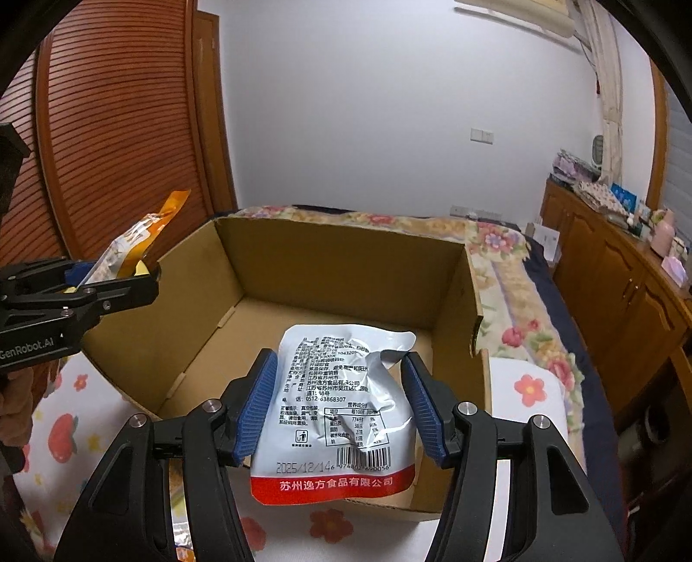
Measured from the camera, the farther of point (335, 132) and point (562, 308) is point (335, 132).
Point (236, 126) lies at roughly 5.7 feet from the camera.
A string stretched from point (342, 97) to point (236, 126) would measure 2.9 feet.
